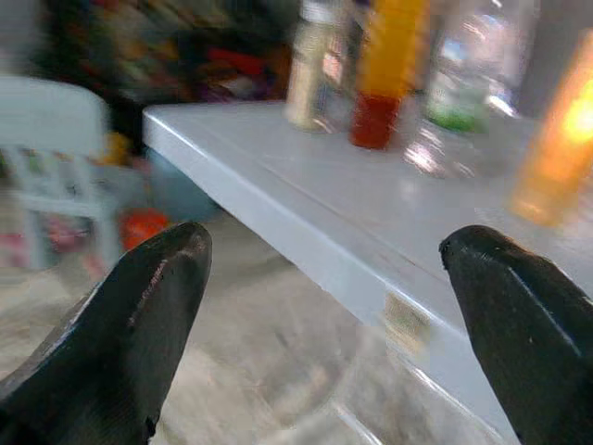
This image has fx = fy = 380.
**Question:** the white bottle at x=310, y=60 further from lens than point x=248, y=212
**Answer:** yes

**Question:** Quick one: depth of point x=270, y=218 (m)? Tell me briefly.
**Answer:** Point x=270, y=218 has a depth from the camera of 0.313 m.

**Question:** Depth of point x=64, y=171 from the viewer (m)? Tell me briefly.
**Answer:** Seen from the camera, point x=64, y=171 lies at a depth of 1.100 m.

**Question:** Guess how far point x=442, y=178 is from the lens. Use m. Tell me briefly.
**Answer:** Point x=442, y=178 appears at a camera distance of 0.409 m.

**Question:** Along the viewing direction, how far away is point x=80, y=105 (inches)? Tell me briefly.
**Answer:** The range from the camera to point x=80, y=105 is 37.0 in.

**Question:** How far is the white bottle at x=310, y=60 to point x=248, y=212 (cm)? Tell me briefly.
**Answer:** Straight-line distance, the white bottle at x=310, y=60 to point x=248, y=212: 21.3 cm.

